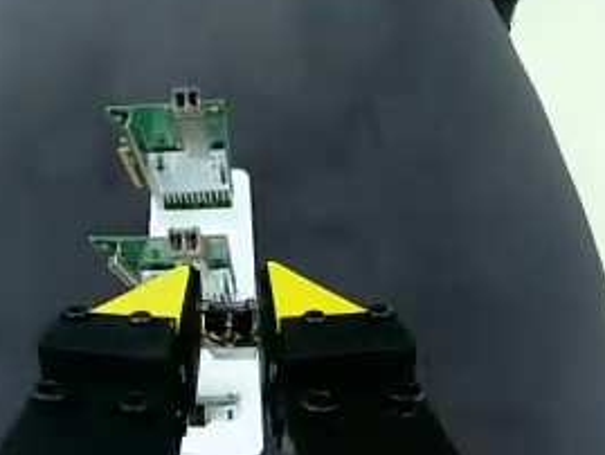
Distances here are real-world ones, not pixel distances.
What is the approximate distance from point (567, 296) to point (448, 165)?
15.7cm

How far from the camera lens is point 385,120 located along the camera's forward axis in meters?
0.410

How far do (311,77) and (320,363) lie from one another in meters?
0.371

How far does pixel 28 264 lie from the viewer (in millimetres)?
345

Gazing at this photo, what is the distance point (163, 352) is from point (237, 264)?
10.58 inches

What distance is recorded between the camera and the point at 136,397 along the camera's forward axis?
8.4 centimetres

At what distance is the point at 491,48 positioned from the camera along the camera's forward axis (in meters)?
0.447

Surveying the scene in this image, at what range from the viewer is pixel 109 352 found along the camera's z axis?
3.41 inches

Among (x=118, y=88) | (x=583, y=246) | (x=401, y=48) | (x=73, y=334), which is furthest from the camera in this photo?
(x=401, y=48)

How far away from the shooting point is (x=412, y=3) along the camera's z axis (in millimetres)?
466

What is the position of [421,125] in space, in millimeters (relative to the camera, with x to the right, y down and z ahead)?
(107, -87, 410)

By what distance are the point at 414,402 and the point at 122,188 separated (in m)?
0.340

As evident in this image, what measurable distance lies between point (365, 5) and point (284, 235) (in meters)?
0.268

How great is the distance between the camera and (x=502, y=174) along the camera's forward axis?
39.4cm

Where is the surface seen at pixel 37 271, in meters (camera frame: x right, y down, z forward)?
(-0.209, 0.046, 0.343)

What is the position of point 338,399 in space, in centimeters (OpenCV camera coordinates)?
(0.8, 3.4, 8.9)

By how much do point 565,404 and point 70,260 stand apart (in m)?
0.408

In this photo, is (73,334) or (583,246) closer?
(73,334)

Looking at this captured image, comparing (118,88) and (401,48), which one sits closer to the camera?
(118,88)

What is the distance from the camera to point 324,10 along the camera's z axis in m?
0.458

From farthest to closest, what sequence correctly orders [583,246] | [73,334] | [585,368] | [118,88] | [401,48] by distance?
1. [401,48]
2. [118,88]
3. [583,246]
4. [585,368]
5. [73,334]

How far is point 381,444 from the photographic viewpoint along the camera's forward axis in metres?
0.078
